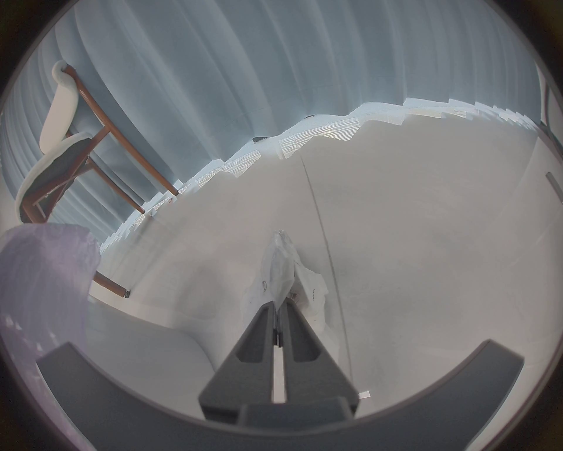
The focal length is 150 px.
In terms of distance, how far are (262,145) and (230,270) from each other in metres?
0.44

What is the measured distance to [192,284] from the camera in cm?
23.5

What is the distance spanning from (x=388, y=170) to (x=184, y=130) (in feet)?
1.98

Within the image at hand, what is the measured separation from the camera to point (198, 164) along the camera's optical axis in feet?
1.66

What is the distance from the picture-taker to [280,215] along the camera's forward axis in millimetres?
255

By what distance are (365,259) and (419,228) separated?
3.35 inches

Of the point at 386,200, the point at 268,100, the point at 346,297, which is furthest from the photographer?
the point at 268,100

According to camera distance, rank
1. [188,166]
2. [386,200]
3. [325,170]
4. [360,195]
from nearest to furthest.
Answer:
[386,200] → [360,195] → [325,170] → [188,166]

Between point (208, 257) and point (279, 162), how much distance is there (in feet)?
0.90

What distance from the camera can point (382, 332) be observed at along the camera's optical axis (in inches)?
4.35

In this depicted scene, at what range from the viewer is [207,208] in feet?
1.21

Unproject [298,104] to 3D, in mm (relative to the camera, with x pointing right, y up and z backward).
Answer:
(54, 366, -382)

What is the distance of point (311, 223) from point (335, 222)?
0.113 ft

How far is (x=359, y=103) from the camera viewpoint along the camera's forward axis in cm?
35.8

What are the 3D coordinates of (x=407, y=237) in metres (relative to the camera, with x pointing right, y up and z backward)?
(0.155, -0.015, -0.151)

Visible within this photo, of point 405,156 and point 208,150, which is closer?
point 405,156

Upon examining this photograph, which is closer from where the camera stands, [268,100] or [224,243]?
[224,243]

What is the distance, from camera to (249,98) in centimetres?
33.2

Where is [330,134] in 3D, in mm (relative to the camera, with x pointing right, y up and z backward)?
(139, 253, -369)

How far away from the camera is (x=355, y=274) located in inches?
6.14

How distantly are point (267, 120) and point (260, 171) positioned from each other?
0.485ft

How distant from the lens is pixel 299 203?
0.26 meters

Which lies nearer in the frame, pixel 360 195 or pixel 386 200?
pixel 386 200
